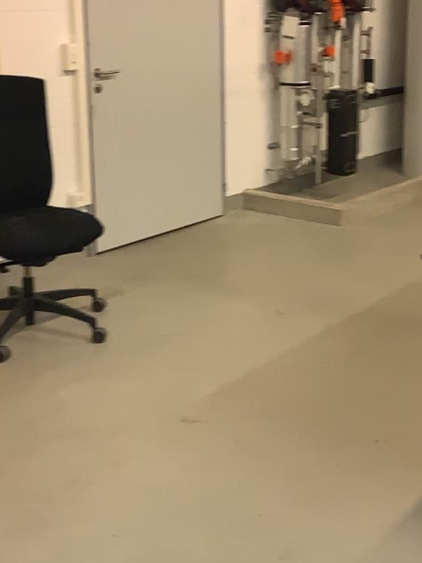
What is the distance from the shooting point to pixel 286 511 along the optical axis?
2.89 meters

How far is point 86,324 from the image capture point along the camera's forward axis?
4.20 metres

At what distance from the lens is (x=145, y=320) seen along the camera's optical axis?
445 cm

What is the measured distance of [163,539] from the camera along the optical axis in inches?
109

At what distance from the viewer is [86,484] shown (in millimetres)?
3064

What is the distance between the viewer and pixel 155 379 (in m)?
3.82

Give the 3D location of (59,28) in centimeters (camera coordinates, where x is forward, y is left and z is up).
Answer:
(492, 78, 129)

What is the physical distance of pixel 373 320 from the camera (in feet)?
14.4

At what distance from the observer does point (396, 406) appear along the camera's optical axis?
3.55 meters

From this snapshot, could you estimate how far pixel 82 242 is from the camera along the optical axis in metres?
4.06
